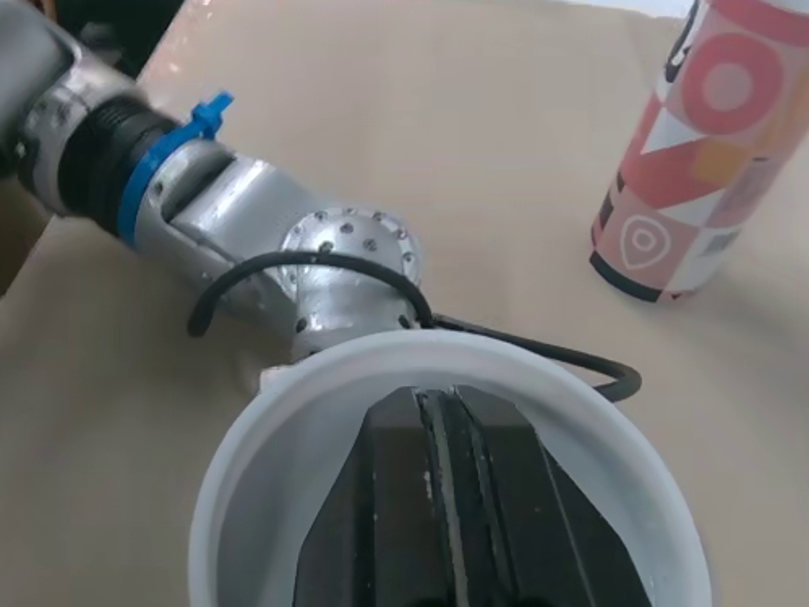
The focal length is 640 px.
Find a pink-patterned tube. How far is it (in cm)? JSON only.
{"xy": [779, 26], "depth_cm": 23.0}
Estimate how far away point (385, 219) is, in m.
0.248
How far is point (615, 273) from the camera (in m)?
0.333
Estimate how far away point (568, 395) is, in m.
0.092
